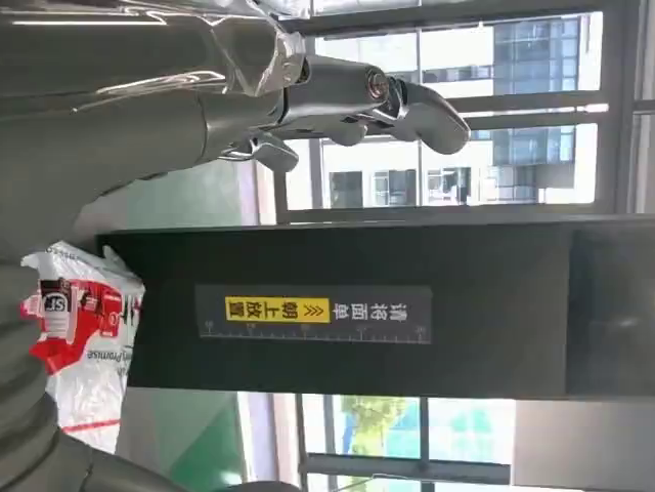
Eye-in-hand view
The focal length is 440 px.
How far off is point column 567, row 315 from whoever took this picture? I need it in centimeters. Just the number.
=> 30.1
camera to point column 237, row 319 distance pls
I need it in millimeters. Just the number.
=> 366
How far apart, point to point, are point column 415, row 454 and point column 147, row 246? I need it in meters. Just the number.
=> 2.006
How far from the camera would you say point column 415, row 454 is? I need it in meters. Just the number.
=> 2.032
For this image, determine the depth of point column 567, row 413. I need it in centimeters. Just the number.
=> 170.2
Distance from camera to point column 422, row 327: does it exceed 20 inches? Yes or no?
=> No.
